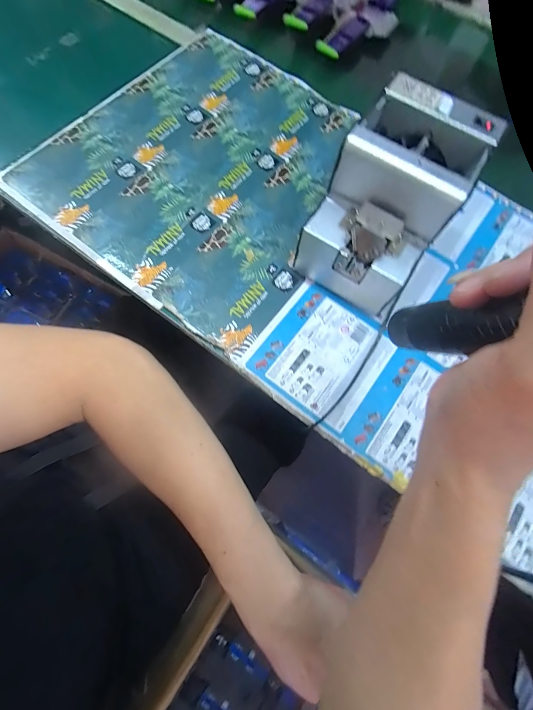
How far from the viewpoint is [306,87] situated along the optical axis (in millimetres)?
524

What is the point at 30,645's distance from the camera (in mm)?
259

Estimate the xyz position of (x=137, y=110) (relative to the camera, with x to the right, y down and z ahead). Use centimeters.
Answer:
(-20.3, -38.6, 48.8)

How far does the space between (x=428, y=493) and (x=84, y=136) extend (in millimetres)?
619

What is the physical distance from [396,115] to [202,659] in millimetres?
639

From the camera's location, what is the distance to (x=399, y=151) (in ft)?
0.956

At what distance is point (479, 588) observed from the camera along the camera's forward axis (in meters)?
0.142

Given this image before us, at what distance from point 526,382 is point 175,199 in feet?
1.509

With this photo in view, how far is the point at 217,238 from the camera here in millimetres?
423

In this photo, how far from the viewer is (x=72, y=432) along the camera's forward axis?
45.9 cm

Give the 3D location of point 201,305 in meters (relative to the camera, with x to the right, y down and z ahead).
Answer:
(-0.082, -0.063, 0.390)

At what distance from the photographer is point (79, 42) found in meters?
0.530

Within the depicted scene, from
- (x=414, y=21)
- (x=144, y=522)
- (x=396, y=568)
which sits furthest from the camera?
(x=414, y=21)

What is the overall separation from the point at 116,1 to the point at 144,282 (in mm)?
632

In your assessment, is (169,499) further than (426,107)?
No

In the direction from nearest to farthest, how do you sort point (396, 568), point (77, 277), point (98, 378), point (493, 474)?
1. point (493, 474)
2. point (396, 568)
3. point (98, 378)
4. point (77, 277)

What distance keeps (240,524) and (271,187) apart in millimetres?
436

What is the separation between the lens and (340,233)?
1.108 ft

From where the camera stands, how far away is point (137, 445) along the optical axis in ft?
0.752

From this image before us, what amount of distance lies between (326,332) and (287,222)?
169 millimetres

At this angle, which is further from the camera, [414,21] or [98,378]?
[414,21]

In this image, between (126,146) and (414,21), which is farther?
(414,21)

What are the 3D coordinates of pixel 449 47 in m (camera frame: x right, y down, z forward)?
(0.433, -0.729, 0.734)
